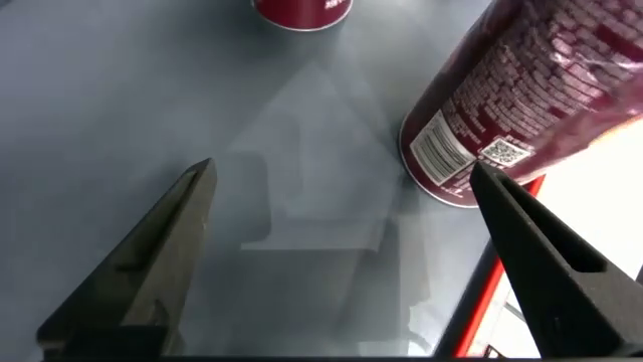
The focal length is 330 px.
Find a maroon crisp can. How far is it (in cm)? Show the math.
Location: (302, 15)
Edges: (262, 15), (346, 15)
Apparent span = 346 − 262 = 84 px
Physical span ≈ 5.0 cm
Depth = focal length × physical span / apparent span = 330 × 5.0 / 84 = 19.6 cm
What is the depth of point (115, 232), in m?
0.150
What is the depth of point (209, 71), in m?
0.183
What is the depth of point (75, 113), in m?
0.169
